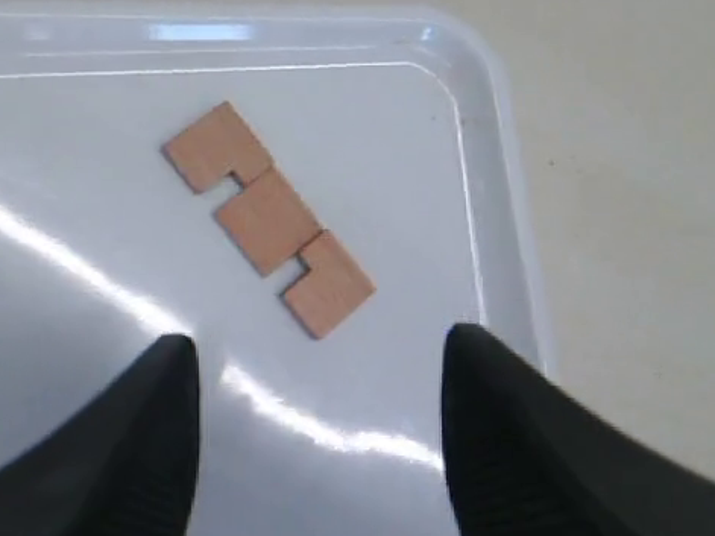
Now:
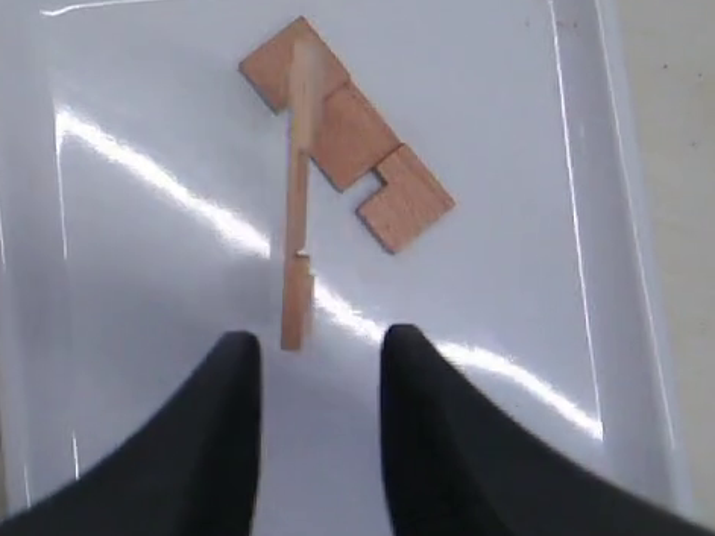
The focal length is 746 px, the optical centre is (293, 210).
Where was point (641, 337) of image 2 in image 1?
hidden
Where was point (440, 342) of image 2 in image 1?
[361, 429]
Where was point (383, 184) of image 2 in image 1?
[306, 270]
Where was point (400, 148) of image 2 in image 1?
[322, 234]
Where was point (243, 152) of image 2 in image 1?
[165, 235]
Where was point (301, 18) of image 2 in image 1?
[226, 103]
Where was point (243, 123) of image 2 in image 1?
[165, 206]
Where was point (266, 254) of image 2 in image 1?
hidden
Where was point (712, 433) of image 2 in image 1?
hidden
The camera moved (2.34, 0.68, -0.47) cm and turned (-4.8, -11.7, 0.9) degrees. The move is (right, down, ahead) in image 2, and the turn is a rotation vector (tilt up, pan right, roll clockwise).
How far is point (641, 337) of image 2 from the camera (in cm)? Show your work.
Match in image 1: hidden, so can't triangulate
Depth ≈ 23.3 cm
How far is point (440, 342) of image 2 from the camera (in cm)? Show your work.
Match in image 1: (361, 429)
Lens distortion: small
With the camera's turn undone = (361, 429) rotated by (4.8, 11.7, -0.9) degrees = (520, 368)
Shift in x = 520 - 440 = 80 px
Pixels from centre = 520 - 293 = 227 px
Depth = (focal length * move right - pixels from centre * move ahead) / shift = (746 * 2.34 - 227 * (-0.47)) / 80 = (1745.64 - (-106.69)) / 80 = 1852.33 / 80 = 23.2 cm
